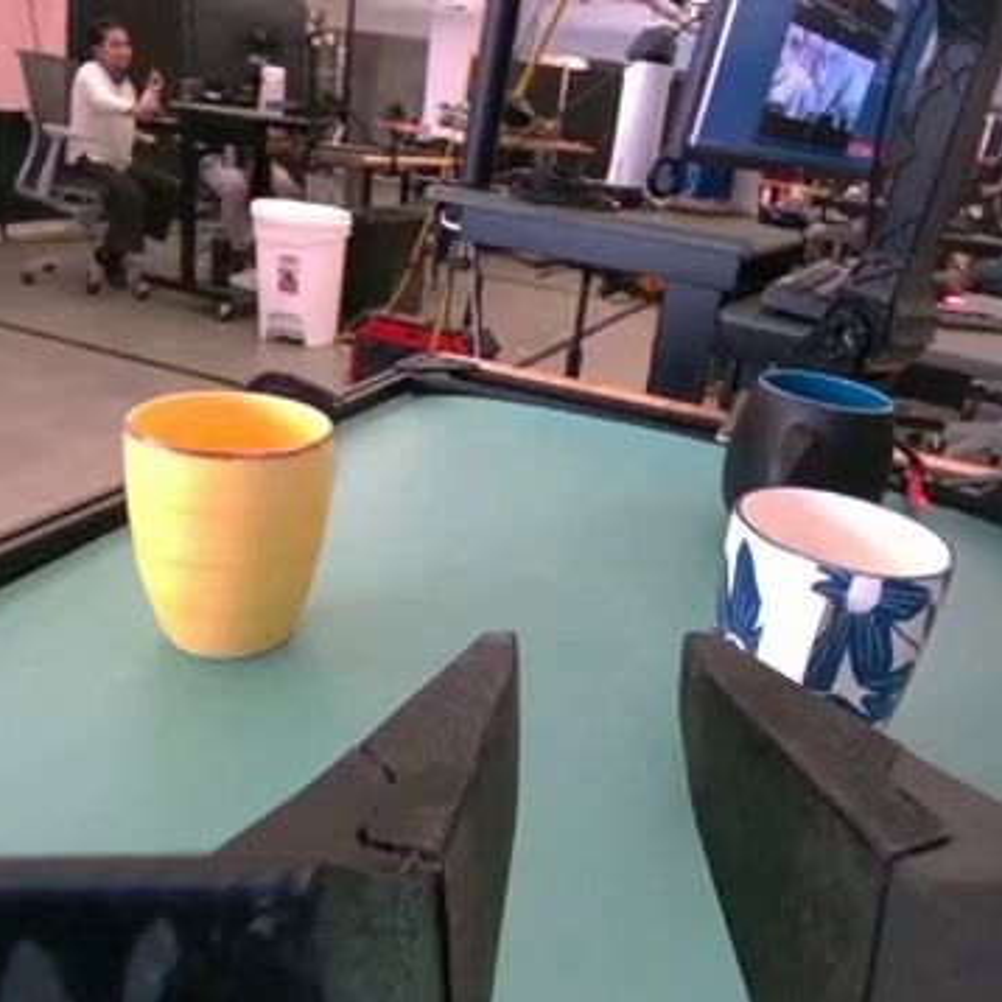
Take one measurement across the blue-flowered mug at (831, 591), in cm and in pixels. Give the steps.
Physical size ≈ 7.9 cm
Opposite edges: (723, 542), (927, 636)
Size in the image = √((927 − 723)² + (636 − 542)²) = 225 px
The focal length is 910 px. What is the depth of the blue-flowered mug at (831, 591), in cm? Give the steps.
Depth = focal length × physical size ÷ size in the image = 910 × 7.9 ÷ 225 = 32.0 cm
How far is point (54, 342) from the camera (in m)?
3.420
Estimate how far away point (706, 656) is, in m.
0.098
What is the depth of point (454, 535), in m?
0.552
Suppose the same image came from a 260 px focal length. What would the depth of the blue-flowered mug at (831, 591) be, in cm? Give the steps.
Depth = focal length × physical size ÷ size in the image = 260 × 7.9 ÷ 225 = 9.1 cm
